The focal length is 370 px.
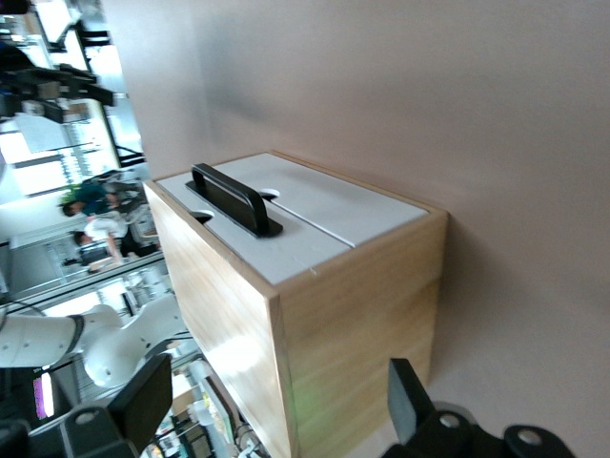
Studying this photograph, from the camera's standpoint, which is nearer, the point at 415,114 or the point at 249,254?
the point at 249,254

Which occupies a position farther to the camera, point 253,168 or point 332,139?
point 253,168

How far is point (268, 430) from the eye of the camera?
15.00 inches

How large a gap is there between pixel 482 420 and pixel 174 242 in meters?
0.414

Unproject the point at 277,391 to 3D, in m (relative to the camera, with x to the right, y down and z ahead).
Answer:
(-0.025, 0.134, 0.307)

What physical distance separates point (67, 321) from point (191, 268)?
621 mm

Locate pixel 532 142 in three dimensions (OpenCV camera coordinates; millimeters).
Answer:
(167, -65, 272)

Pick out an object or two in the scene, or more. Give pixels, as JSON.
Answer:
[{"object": "handle", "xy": [233, 199]}]

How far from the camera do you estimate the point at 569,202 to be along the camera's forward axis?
265mm

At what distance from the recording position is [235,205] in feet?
1.283

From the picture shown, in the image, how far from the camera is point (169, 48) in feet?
2.699

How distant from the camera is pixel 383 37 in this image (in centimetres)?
34.8

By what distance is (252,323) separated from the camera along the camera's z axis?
11.90 inches

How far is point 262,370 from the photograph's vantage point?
32.4cm

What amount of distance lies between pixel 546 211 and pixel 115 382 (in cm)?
93.1

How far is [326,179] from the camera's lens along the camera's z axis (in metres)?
0.453

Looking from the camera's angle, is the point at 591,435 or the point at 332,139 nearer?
the point at 591,435

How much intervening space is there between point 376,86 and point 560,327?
0.907 feet
